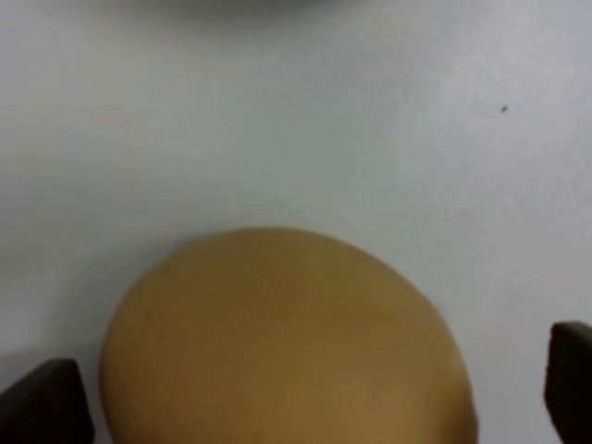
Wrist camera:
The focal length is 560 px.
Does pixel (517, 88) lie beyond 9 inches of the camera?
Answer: Nope.
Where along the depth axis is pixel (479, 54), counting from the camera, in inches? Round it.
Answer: 6 inches.
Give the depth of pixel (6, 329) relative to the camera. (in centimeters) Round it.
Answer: 14 centimeters.
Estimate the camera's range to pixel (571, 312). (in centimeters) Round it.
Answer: 17 centimeters.
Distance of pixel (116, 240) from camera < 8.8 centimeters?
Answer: Nope.
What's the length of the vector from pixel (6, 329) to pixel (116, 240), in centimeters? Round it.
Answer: 3 centimeters.
